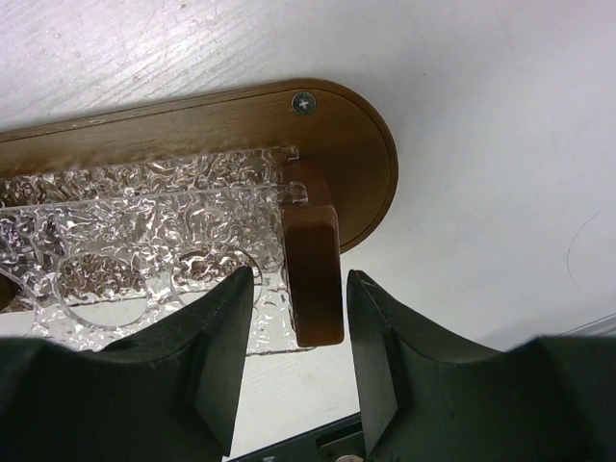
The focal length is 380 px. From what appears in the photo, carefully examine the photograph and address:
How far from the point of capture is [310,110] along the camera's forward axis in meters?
0.186

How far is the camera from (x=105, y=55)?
19.3 cm

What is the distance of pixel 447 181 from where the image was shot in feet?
0.769

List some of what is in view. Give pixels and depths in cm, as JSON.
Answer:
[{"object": "tray", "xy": [361, 154], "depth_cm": 19.7}]

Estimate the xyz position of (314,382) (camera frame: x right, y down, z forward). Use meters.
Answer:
(0.007, 0.123, 0.303)

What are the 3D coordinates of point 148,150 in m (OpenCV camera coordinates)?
(-0.079, -0.040, 0.190)

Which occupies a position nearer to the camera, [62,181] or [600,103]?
[62,181]

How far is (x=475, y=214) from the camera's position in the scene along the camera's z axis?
9.67 inches

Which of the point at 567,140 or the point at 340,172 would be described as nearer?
the point at 340,172

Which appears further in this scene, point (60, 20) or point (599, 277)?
point (599, 277)

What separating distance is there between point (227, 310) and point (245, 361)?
0.206m

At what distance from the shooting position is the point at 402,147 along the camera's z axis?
0.732 feet

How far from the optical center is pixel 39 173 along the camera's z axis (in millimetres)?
193

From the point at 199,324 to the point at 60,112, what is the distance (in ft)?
0.593

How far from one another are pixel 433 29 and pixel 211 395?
7.96 inches

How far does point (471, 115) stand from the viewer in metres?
0.217

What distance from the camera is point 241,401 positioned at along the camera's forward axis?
30.7cm

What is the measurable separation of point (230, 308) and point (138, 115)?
0.127 metres
